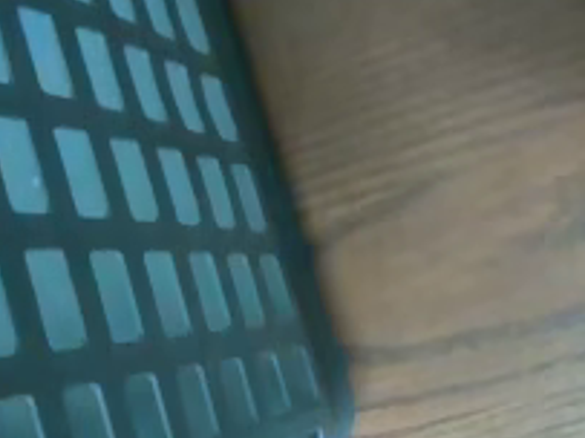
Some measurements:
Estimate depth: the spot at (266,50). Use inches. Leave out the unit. 16.6
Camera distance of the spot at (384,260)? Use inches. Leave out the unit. 15.4
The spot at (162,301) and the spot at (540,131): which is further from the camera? spot at (540,131)
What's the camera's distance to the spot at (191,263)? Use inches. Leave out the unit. 12.5
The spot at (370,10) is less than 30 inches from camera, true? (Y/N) Y
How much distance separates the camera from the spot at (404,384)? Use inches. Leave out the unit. 15.2
